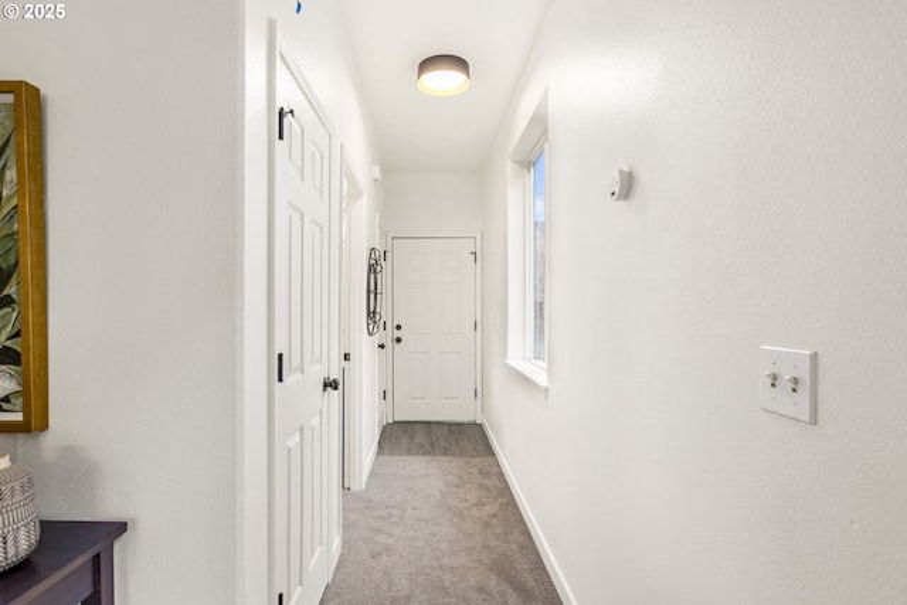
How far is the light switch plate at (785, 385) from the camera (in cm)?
71.1
